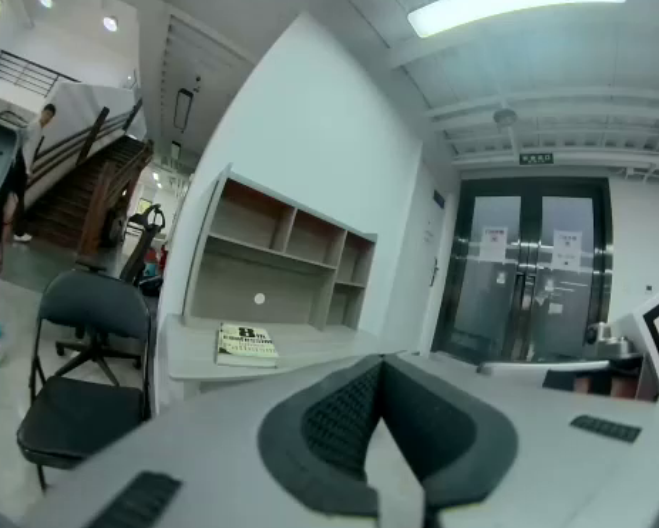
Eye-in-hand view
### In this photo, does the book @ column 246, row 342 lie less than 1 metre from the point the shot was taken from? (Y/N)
Y

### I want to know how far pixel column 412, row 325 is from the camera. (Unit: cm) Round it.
It's about 205 centimetres away.

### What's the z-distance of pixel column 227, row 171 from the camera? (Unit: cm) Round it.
73 centimetres or so.

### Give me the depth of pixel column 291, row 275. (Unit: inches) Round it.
43 inches.

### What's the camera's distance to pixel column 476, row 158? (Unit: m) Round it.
2.02 metres or so.

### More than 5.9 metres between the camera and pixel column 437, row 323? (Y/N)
N

